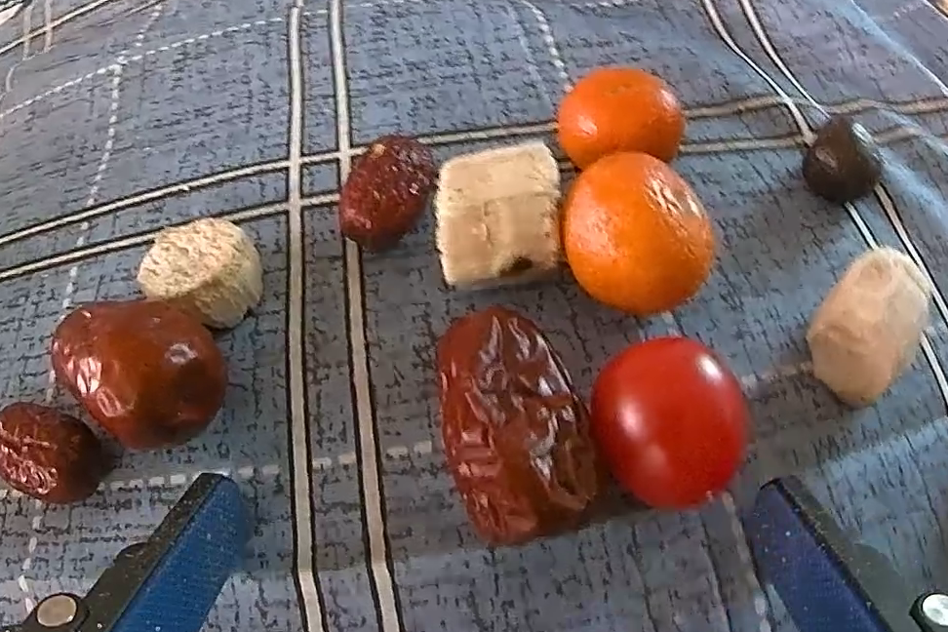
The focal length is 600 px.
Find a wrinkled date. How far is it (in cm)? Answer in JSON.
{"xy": [528, 473], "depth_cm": 9.1}
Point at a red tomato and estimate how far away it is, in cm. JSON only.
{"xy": [668, 412], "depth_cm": 9.4}
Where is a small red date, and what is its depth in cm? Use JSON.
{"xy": [45, 451], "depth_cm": 9.5}
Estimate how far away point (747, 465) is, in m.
0.113
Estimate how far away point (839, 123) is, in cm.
14.5
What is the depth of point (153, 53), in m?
0.188
